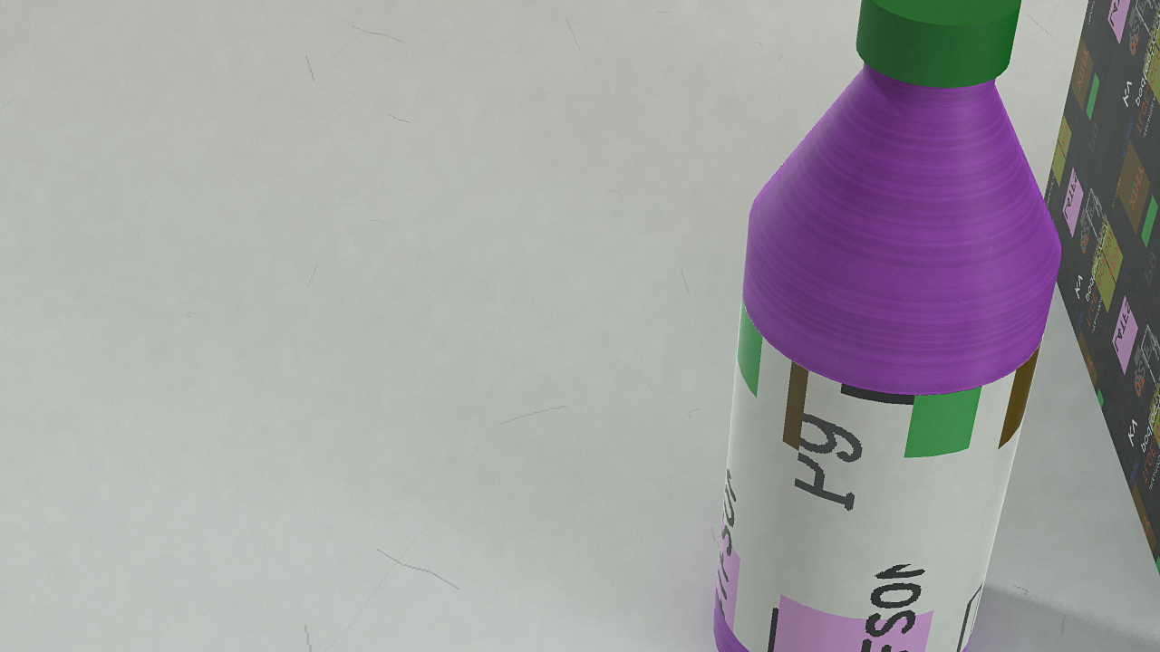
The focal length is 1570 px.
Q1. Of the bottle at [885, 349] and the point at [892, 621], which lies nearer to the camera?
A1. The bottle at [885, 349]

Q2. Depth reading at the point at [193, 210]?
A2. 570 mm

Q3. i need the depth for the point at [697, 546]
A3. 439 mm

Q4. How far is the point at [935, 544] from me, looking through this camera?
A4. 350 mm

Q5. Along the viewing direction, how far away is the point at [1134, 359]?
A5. 456 mm

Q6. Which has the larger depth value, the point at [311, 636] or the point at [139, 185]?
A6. The point at [139, 185]

